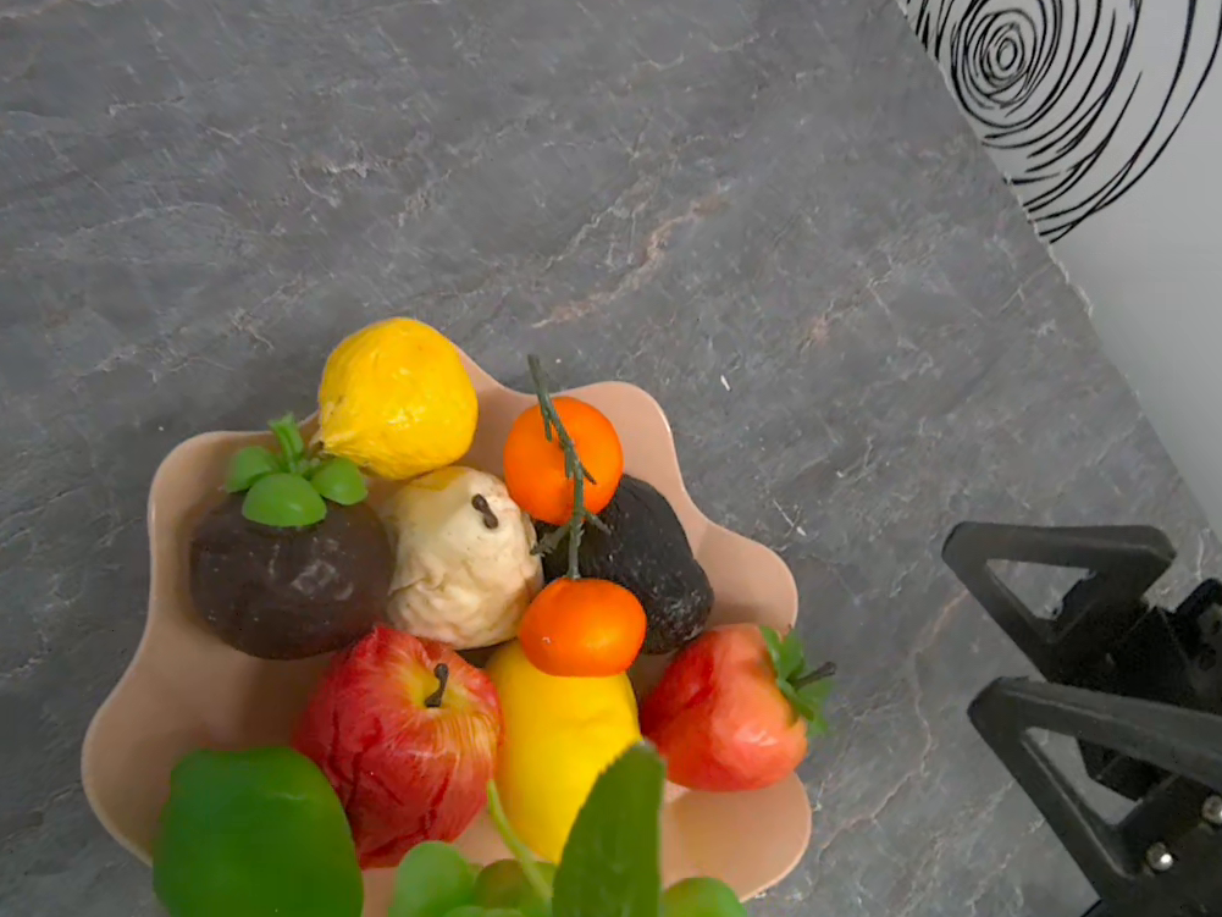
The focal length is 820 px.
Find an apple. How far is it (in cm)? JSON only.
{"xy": [399, 725], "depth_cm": 25.4}
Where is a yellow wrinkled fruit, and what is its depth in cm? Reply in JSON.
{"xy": [399, 396], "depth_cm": 27.7}
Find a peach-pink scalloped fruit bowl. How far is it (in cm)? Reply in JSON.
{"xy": [195, 695], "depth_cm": 27.2}
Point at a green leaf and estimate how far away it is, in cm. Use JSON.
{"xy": [603, 894], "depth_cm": 9.5}
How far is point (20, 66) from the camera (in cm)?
37.3
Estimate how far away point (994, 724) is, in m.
0.24
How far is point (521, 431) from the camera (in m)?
0.29
